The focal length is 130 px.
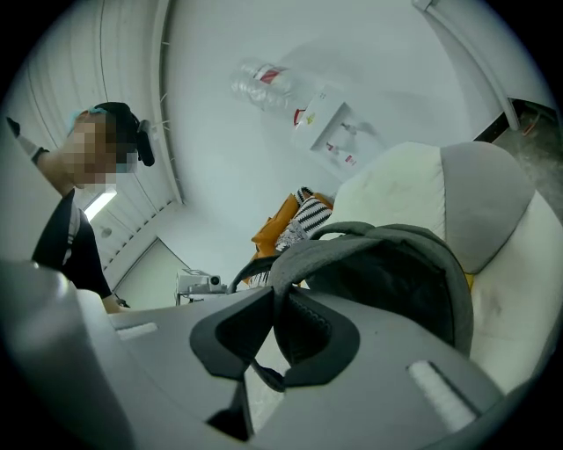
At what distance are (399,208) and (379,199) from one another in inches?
2.99

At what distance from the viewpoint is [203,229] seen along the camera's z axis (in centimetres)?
280.2

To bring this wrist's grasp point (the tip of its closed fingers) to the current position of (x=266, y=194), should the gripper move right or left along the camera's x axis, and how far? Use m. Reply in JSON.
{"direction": "left", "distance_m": 0.141}

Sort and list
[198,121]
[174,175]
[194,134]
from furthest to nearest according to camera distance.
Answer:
[174,175] → [194,134] → [198,121]

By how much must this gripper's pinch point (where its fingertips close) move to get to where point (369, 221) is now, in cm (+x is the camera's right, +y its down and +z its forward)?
(33.5, -5.6, 32.9)

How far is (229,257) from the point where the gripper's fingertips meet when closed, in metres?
2.953

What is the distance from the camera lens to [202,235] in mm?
2740

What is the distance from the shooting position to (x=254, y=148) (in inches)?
41.74

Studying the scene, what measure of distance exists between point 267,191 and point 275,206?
0.201 metres

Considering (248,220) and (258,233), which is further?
(248,220)

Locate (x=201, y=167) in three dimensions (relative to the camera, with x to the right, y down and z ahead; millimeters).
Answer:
(-1129, -769, 1631)

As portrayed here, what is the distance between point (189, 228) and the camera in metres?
2.683

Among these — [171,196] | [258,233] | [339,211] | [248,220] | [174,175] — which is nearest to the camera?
[339,211]

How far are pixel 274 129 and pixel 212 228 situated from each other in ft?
8.786

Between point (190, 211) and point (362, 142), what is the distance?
11.509 ft

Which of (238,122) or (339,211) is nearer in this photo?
(339,211)

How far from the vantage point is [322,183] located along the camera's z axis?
0.995 m

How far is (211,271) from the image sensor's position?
2505 millimetres

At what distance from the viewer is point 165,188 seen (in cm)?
228.6

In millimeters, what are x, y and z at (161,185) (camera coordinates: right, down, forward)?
(-2442, -753, 2113)

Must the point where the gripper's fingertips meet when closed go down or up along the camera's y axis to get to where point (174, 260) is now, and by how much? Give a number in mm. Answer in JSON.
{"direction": "down", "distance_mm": 797}

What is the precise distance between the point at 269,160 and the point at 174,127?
1.635 metres

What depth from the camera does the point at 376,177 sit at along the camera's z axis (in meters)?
0.385

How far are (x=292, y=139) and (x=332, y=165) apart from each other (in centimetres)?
22.8

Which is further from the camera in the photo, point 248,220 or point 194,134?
point 248,220

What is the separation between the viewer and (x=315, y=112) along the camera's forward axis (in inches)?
17.01

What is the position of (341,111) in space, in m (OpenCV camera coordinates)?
(0.229, -0.418, 0.387)
